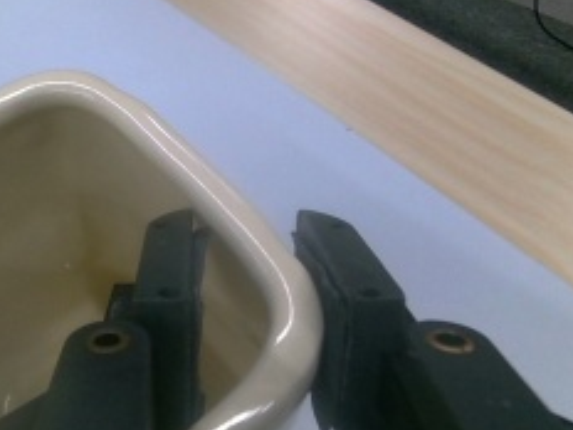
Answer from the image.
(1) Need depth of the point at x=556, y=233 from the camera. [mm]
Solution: Somewhere near 266 mm.
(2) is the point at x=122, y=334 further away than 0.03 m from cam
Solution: yes
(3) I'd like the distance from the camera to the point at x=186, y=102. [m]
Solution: Depth: 0.263 m.
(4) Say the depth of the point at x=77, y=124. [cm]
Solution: Around 13.8 cm.
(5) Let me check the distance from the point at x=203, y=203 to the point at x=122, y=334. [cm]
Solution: It's about 3.9 cm.
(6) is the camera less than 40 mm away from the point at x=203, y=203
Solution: no
